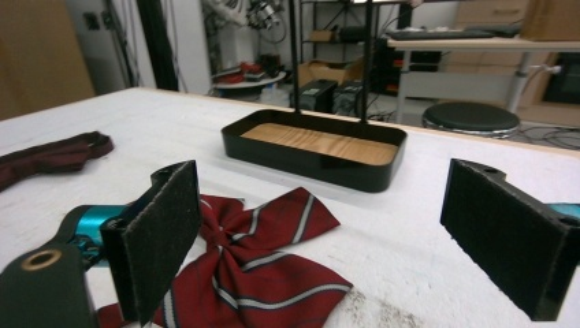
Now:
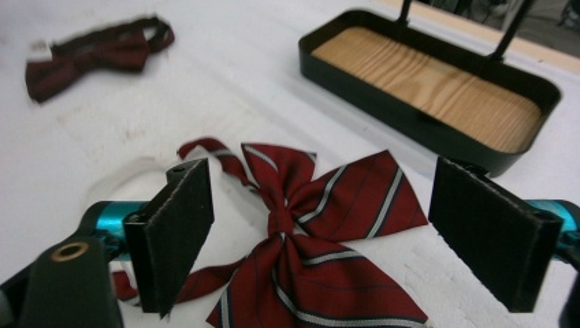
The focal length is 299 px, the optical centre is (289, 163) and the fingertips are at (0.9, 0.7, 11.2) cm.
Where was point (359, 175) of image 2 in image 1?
[280, 203]
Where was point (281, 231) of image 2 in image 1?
[218, 245]
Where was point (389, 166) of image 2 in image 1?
[303, 194]
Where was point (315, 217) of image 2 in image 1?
[248, 236]
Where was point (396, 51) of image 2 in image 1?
[297, 132]
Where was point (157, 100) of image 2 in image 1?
[97, 187]
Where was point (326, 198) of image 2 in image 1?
[255, 223]
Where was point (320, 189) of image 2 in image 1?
[249, 215]
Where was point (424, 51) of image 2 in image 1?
[317, 129]
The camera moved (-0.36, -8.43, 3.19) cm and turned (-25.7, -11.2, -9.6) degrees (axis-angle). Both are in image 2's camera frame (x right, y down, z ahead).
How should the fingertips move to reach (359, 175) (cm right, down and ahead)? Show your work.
Same point in image 1: (280, 203)
Lens distortion: small
Without the rotation = (280, 203) rotated by (25.7, 11.2, 9.6) degrees = (345, 68)
Disparity in y = 68 - 175 = -107 px
Pixels from centre = 68 - 163 = -95 px
Depth = (focal length · move down - pixels from centre · move ahead) / disparity = (299 · (-8.43) - (-95) · 3.19) / (-107) = (-2520.57 - (-303.05)) / (-107) = -2217.52 / (-107) = 20.7 cm
Right of the camera = (x - centre x) · depth / focal length = (359 - 289) · 20.7 / 299 = 4.8 cm
Down from the camera = (y - centre y) · depth / focal length = (175 - 163) · 20.7 / 299 = 0.8 cm
From the fingertips = (right, down, depth) - fingertips = (4.8, 0.8, 20.7) - (0.9, 0.7, 11.2) = (3.9, 0.1, 9.5) cm
If I closed now, would that point be between the fingertips? no
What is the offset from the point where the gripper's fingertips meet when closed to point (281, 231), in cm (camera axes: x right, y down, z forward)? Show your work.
Same point in image 1: (218, 245)
Lens distortion: small
Without the rotation = (218, 245) rotated by (25.7, 11.2, 9.6) degrees = (278, 100)
Disparity in y = 100 - 231 = -131 px
Pixels from centre = 100 - 163 = -63 px
Depth = (focal length · move down - pixels from centre · move ahead) / disparity = (299 · (-8.43) - (-63) · 3.19) / (-131) = (-2520.57 - (-200.97)) / (-131) = -2319.6 / (-131) = 17.7 cm
Right of the camera = (x - centre x) · depth / focal length = (281 - 289) · 17.7 / 299 = -0.5 cm
Down from the camera = (y - centre y) · depth / focal length = (231 - 163) · 17.7 / 299 = 4.0 cm
From the fingertips = (right, down, depth) - fingertips = (-0.5, 4.0, 17.7) - (0.9, 0.7, 11.2) = (-1.4, 3.3, 6.5) cm
If I closed now, would that point be between the fingertips? no
